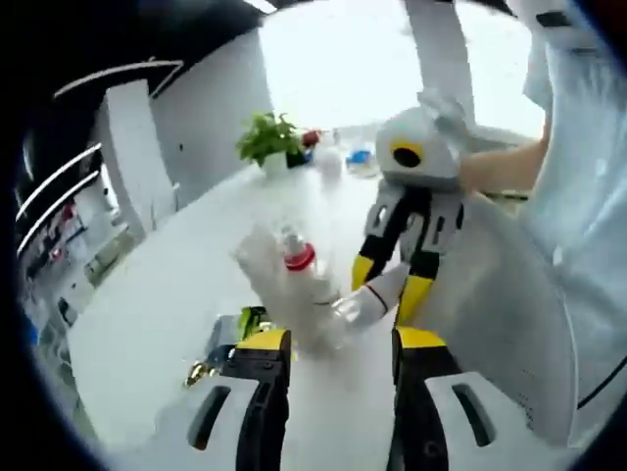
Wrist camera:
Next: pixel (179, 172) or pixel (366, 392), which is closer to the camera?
pixel (366, 392)
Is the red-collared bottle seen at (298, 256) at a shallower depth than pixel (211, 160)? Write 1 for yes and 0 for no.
1
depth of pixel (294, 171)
1.10 m
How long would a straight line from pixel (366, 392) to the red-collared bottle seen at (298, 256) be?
0.18 m
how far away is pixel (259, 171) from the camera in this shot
1.31 m
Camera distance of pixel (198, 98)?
1.82 m
